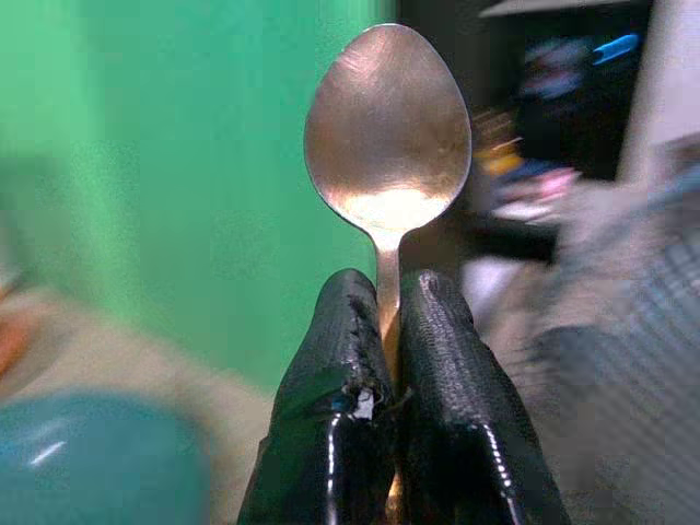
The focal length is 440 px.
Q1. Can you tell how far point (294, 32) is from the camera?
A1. Its depth is about 22.7 cm.

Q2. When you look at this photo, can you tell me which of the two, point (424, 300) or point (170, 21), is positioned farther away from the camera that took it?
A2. Point (170, 21) is further.

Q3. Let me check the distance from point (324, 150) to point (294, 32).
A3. Straight line: 14.2 cm.

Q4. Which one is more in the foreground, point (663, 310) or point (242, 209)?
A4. Going with point (663, 310).

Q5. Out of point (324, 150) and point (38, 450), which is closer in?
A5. The nearer one is point (324, 150).

